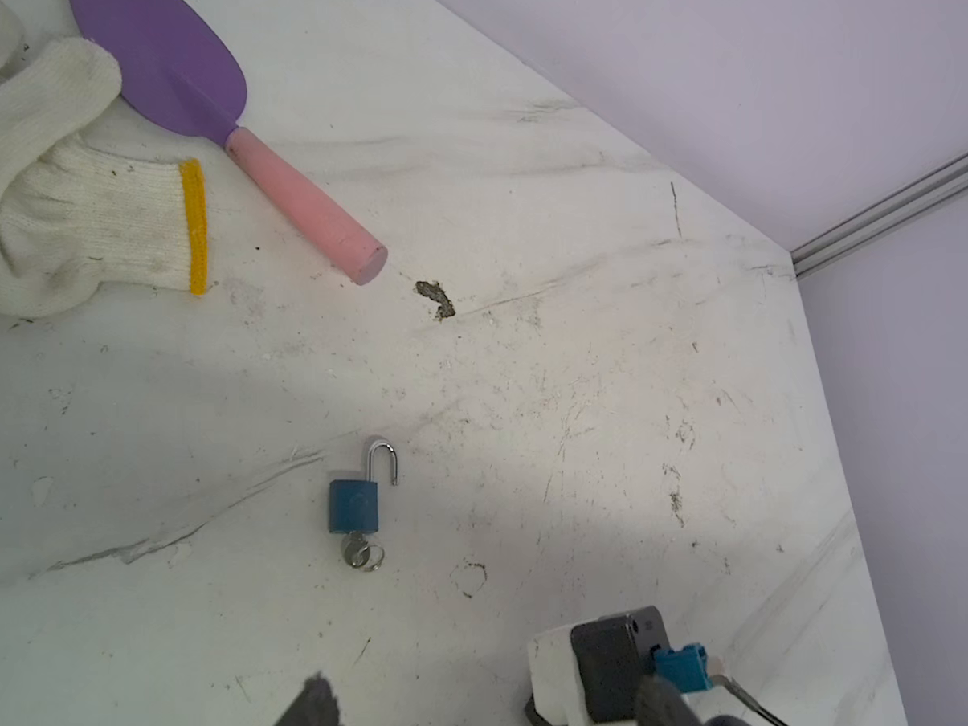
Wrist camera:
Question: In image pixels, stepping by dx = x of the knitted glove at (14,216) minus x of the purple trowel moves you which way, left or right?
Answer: left

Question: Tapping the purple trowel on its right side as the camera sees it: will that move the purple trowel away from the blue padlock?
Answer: yes

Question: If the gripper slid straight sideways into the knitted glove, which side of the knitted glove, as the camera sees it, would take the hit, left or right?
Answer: right

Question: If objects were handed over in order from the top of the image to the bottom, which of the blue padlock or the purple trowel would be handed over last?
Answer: the blue padlock

